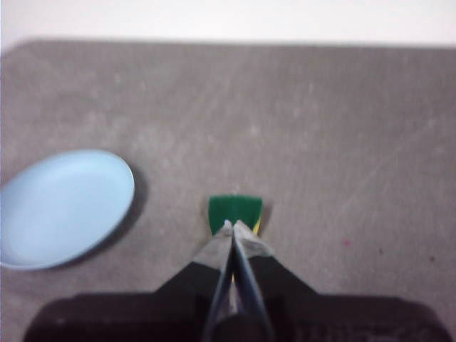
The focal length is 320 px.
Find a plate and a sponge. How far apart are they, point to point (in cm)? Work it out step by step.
Plate: at (65, 206), depth ≈ 45.4 cm
Sponge: at (235, 209), depth ≈ 38.7 cm
Difference across the image ≈ 23.9 cm
Depth difference = 45.4 − 38.7 = 6.7 cm
Straight-line distance = √(difference across the image² + depth difference²) = √(23.9² + 6.7²) = 24.8 cm
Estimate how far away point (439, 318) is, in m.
0.315
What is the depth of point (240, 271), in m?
0.105
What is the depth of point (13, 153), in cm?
55.6
